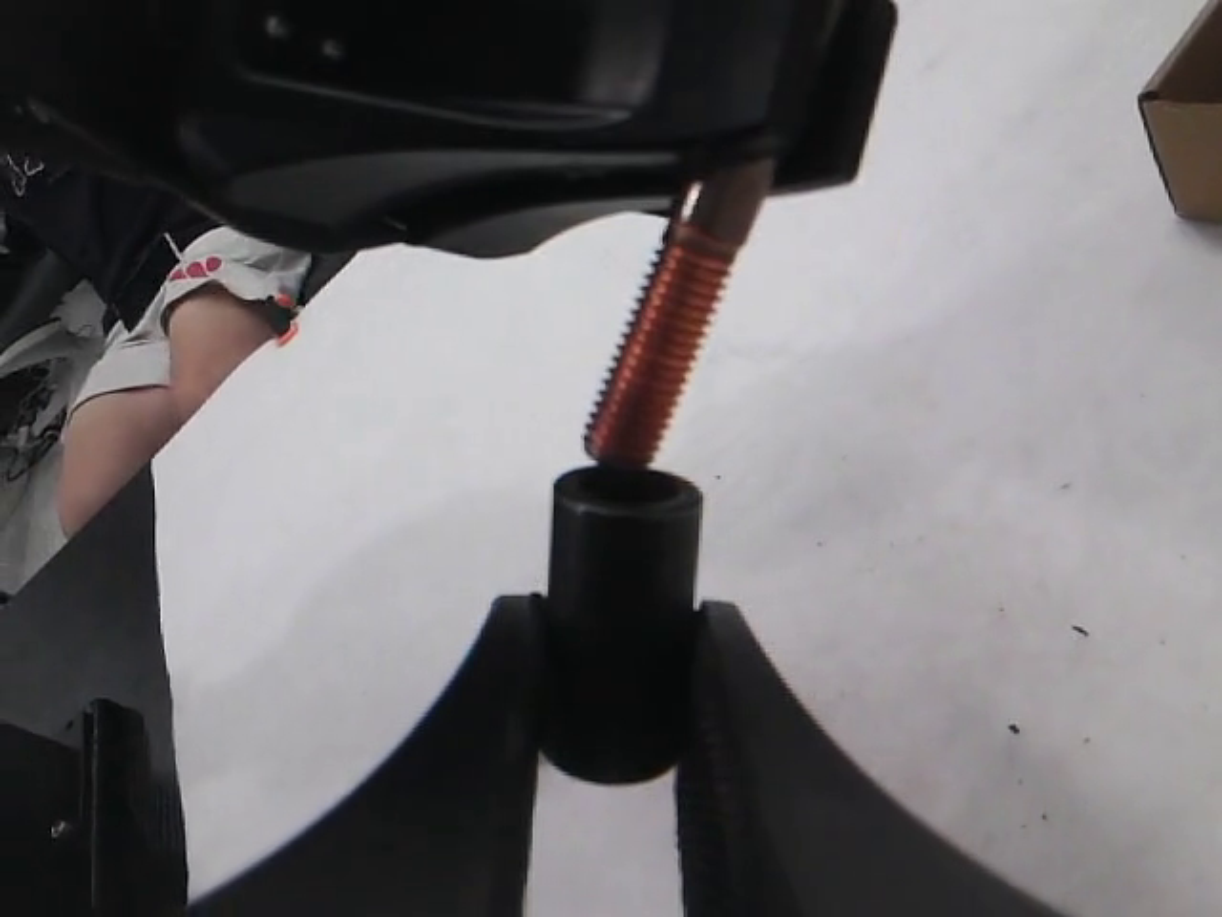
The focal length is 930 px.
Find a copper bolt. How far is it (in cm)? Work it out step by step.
Location: (715, 214)
Edges: (610, 462), (736, 167)
Size in pixels = √((736 − 610)² + (462 − 167)²) = 321 px
True size ≈ 3.6 cm
Depth = focal length × true size / size in pixels = 930 × 3.6 / 321 = 10.4 cm
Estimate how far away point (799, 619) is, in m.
0.28
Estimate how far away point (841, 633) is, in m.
0.27
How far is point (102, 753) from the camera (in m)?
0.46
